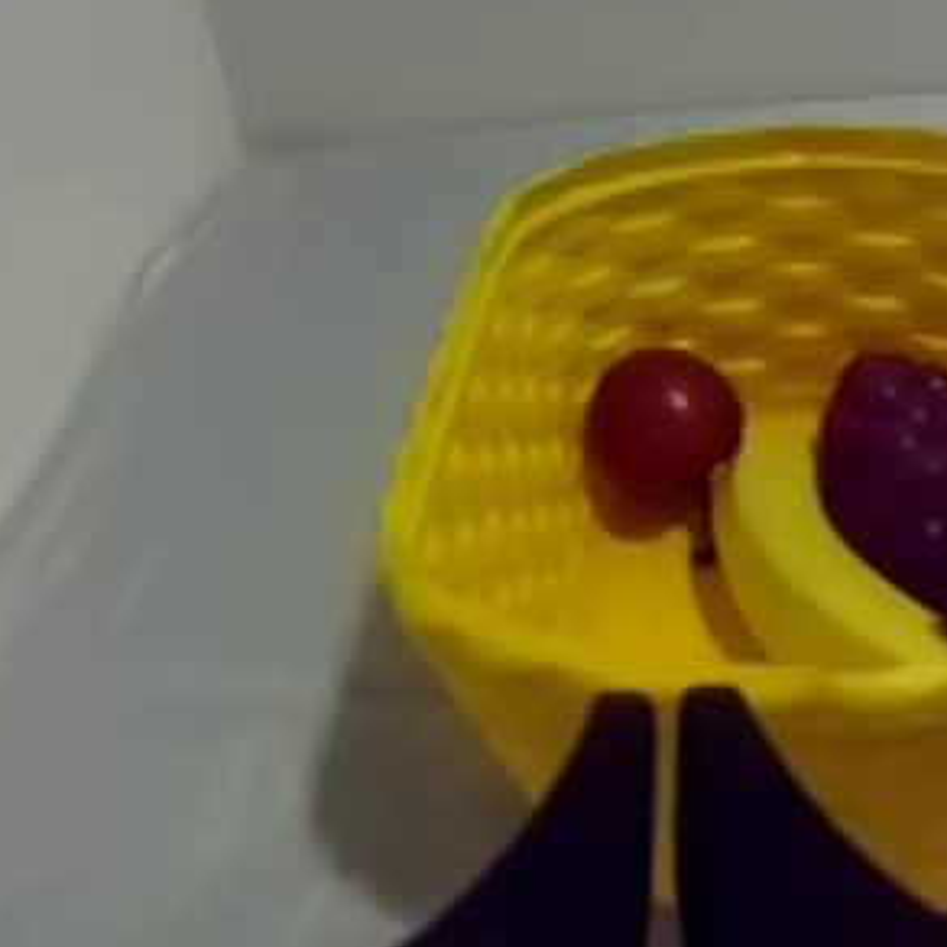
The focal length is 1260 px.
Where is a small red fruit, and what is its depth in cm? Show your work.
Location: (663, 426)
Edge pixels: (617, 489), (705, 361)
Size in pixels = sqrt((705 - 617)^2 + (489 - 361)^2) = 155 px
Real size ≈ 5.0 cm
Distance = focal length * real size / size in pixels = 1260 * 5.0 / 155 = 40.6 cm
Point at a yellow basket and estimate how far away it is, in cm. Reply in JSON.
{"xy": [776, 248], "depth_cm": 42.2}
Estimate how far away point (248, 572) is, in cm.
44.1
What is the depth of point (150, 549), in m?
0.46
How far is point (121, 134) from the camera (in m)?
0.63
